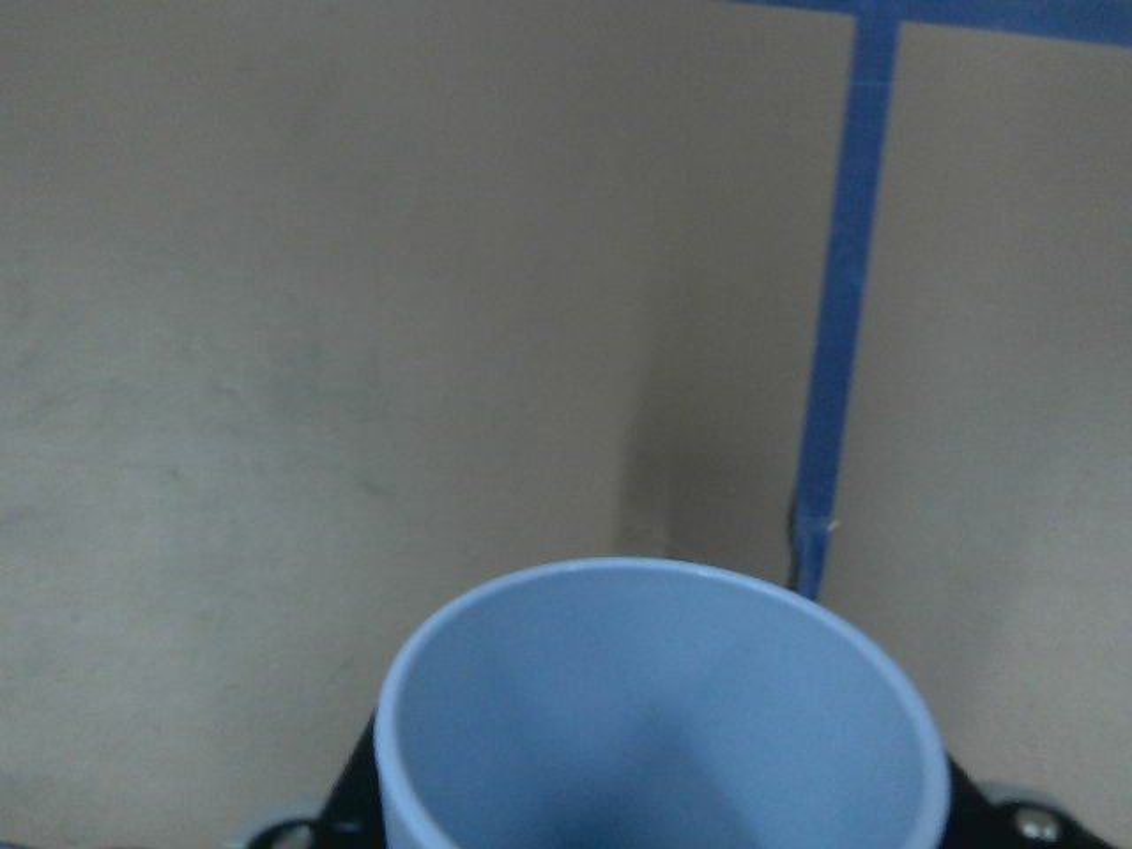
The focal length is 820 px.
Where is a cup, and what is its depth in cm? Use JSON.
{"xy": [611, 703], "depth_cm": 14.6}
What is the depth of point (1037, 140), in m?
0.186
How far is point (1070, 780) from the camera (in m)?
0.217
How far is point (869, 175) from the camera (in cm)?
18.8
